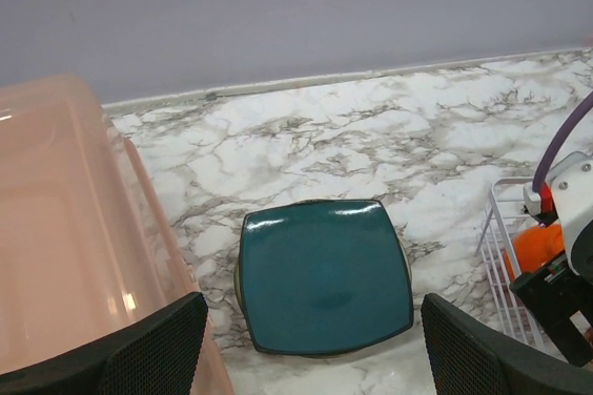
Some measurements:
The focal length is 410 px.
How far across, left or right, is the salmon-pink tub at [86, 250] from the jaws? No need to be exact.
Left 16 centimeters.
How far forward, along the gripper's axis, is the salmon-pink tub at [86, 250] from the tips of the jaws? No need to be exact.
About 9 centimeters.
